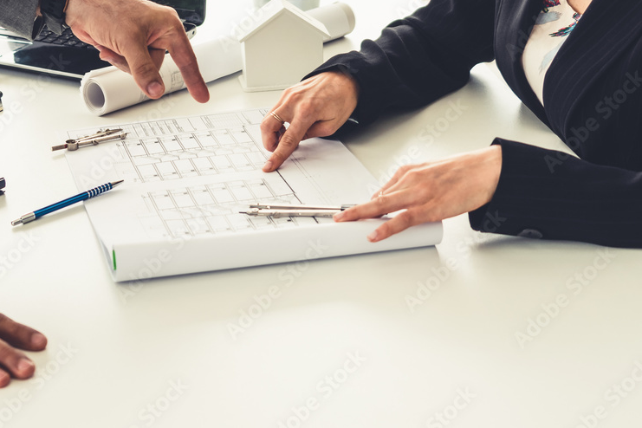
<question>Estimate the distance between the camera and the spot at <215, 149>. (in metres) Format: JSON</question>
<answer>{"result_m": 1.49}</answer>
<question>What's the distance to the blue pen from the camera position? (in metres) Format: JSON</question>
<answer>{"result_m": 1.37}</answer>
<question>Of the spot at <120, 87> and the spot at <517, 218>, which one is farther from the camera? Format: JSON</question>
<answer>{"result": "spot at <120, 87>"}</answer>
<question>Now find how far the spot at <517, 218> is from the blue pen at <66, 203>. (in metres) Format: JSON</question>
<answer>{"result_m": 0.50}</answer>
